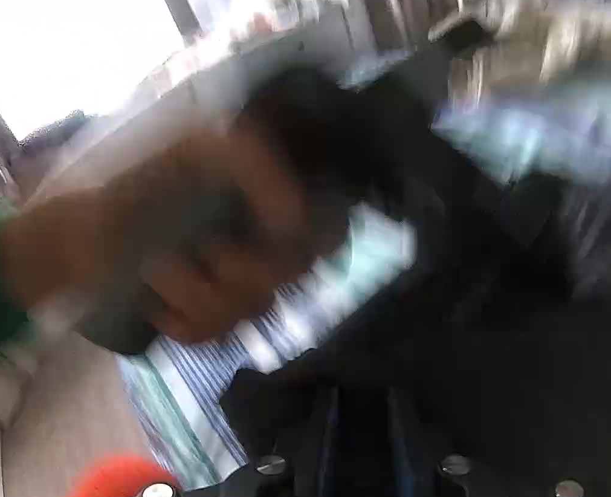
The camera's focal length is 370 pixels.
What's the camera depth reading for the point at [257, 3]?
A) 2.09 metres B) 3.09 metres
A)
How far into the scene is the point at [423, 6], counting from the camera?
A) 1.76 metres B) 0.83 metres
A)
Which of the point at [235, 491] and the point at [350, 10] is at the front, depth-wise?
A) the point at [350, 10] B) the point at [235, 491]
B)
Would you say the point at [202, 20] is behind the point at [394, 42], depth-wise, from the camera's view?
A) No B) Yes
B)
